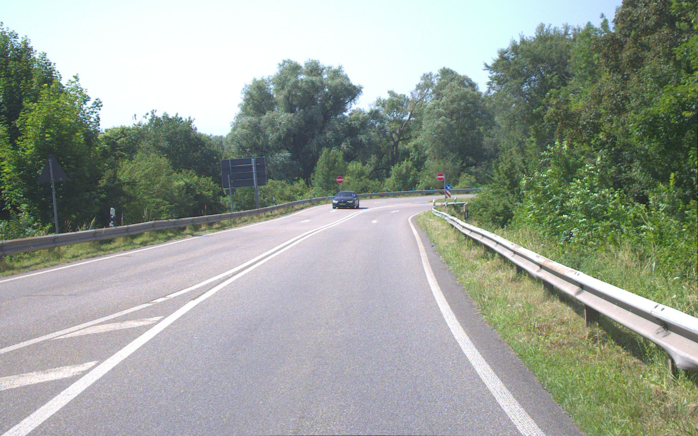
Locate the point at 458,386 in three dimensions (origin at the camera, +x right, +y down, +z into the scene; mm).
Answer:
(919, 1418, 10255)

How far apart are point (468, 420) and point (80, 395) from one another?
3.07 metres

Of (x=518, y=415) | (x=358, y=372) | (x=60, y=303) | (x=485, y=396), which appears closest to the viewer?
(x=518, y=415)

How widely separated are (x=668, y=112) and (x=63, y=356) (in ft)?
80.8

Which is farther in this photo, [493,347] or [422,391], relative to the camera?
[493,347]

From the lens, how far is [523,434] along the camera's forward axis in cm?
817

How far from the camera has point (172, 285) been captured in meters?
21.6

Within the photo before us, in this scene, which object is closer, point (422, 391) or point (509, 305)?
point (422, 391)

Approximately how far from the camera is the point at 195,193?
7026 cm

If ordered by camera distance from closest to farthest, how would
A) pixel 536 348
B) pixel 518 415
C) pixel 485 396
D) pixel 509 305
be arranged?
pixel 518 415 < pixel 485 396 < pixel 536 348 < pixel 509 305

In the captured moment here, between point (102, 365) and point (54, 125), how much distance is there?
37225 mm

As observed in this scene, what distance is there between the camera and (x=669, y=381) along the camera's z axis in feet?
30.6

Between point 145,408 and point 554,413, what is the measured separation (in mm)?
2968

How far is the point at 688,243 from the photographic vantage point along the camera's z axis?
23919 millimetres

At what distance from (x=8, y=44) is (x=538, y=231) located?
2575cm

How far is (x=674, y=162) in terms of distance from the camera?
37.3 metres

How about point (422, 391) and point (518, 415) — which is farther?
point (422, 391)

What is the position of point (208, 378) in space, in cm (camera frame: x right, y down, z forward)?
(-117, 139, 1055)

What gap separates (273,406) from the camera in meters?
9.17

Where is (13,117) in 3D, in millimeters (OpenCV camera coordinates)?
(-13622, -3922, 50908)

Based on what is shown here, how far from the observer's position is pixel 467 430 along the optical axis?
8.29 metres

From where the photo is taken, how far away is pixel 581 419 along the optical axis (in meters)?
8.55

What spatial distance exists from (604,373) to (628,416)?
1.98 metres
